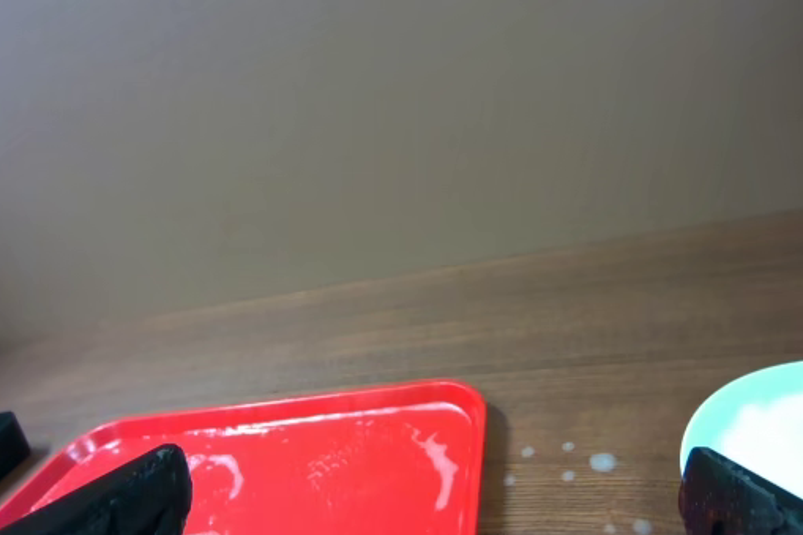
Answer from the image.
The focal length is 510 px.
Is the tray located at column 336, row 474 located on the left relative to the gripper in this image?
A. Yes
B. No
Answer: A.
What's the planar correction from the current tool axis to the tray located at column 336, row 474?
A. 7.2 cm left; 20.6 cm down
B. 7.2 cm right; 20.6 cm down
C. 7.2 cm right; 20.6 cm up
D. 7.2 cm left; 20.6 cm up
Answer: A.
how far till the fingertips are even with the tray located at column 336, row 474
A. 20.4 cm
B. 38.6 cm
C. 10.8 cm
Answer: A.
